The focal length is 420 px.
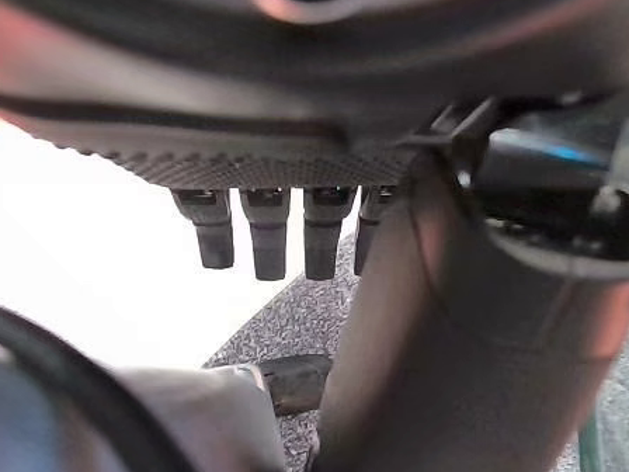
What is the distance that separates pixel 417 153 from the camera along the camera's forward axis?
6.6 centimetres

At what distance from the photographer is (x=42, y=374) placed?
7.9cm

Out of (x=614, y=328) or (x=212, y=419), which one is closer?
(x=614, y=328)

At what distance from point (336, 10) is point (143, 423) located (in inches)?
2.91

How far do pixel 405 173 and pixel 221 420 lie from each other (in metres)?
0.063

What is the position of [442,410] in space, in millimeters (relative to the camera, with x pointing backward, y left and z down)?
(-55, -17, 23)

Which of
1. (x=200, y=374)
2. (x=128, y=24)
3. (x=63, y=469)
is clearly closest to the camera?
(x=128, y=24)

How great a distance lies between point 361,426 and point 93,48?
6.2cm

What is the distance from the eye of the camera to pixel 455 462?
58mm

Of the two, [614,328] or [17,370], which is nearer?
[614,328]

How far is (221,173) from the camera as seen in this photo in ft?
0.266

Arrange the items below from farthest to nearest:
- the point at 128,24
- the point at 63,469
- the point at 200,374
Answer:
the point at 200,374, the point at 63,469, the point at 128,24

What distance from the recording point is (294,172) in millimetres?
77

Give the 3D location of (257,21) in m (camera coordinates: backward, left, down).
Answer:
(-0.052, 0.007, -0.024)

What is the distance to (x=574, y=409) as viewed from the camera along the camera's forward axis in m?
0.055

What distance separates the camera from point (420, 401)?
5.6 cm

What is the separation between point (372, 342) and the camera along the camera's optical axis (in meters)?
0.061

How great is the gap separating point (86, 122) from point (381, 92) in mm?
42

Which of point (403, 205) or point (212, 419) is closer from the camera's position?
point (403, 205)

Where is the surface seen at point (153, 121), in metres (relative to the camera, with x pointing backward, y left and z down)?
(-0.062, 0.023, -0.016)

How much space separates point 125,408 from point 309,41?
0.231 feet

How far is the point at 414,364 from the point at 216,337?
54.5cm

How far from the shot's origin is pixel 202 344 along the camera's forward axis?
56.2 cm
